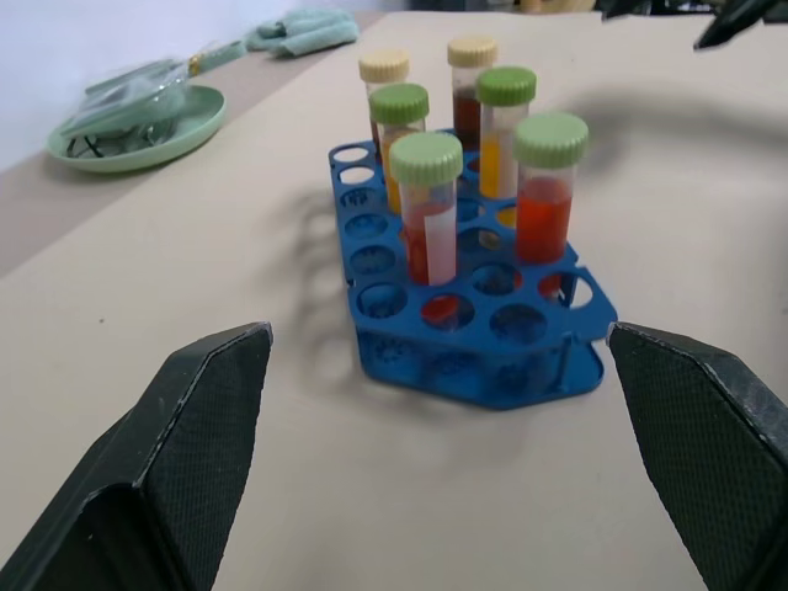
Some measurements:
The green cap @ (422, 159) is approximately 33 millimetres in width.
In camera coordinates, the green cap @ (422, 159) has a depth of 210 millimetres.
